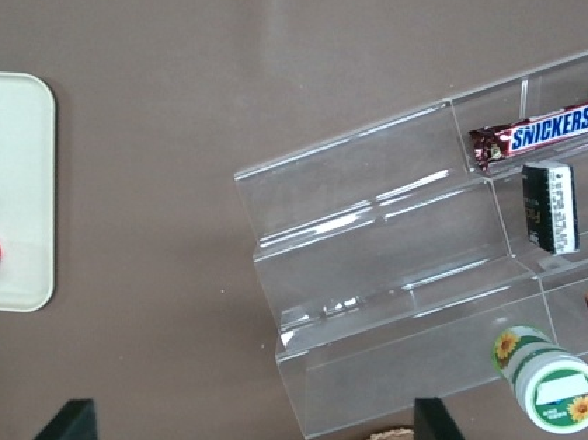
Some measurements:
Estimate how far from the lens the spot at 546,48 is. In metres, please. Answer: 0.559m
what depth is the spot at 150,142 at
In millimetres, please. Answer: 591mm
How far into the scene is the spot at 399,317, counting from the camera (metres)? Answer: 0.563m
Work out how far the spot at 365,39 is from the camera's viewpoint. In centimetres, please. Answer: 56.5cm
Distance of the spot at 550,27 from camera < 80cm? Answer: yep
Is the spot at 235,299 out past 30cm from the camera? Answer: yep
